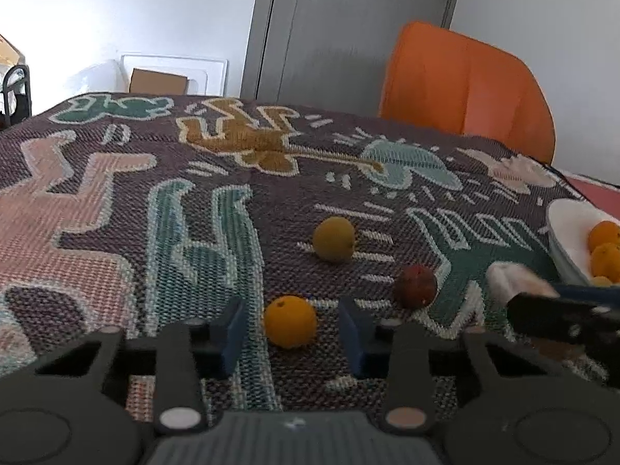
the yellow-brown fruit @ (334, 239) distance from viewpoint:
0.22 m.
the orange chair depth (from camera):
0.77 m.
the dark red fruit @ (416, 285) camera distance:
0.20 m.
